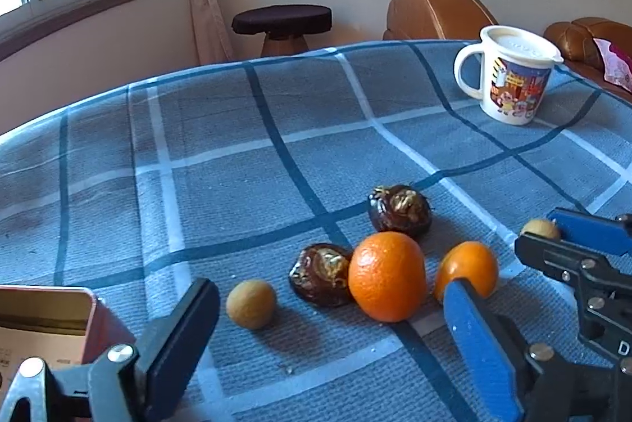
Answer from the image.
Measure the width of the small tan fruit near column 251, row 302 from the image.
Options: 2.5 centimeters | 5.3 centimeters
2.5 centimeters
